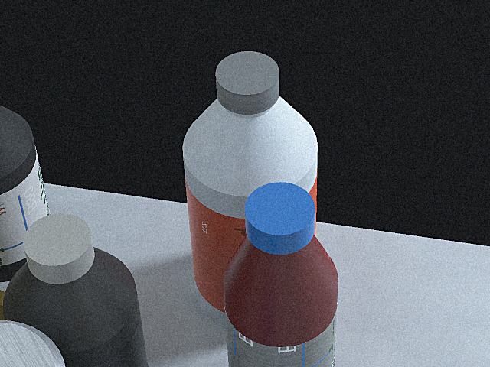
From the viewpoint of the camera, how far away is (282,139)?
1.984 ft

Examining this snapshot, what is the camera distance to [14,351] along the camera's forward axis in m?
0.541

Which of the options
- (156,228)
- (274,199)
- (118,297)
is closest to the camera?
(274,199)

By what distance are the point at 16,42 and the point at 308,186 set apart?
2.071 ft

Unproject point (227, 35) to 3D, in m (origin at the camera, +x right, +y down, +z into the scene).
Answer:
(-0.016, -0.132, 1.128)

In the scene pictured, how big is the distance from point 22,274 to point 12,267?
141mm

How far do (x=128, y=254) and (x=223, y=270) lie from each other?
9.5 centimetres

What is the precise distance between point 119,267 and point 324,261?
98 mm

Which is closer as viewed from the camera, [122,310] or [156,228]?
[122,310]

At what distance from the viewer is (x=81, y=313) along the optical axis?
22.21 inches

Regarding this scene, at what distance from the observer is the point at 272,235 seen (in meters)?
0.528

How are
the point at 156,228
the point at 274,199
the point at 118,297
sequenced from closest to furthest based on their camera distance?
the point at 274,199 → the point at 118,297 → the point at 156,228

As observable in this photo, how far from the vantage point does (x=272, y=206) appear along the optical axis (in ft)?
1.768

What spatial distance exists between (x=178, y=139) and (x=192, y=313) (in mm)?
554

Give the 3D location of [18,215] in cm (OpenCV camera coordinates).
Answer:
(-12.3, 1.8, 68.8)

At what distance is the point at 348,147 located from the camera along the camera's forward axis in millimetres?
1201

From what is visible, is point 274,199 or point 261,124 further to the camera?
point 261,124

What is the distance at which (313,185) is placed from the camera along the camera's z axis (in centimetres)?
63.2

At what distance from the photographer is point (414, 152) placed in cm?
118.8

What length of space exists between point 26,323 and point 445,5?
59.0cm

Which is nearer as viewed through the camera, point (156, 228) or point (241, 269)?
point (241, 269)

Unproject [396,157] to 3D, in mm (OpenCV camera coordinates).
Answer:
(144, -25, 1198)

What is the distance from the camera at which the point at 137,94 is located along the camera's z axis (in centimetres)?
120.8
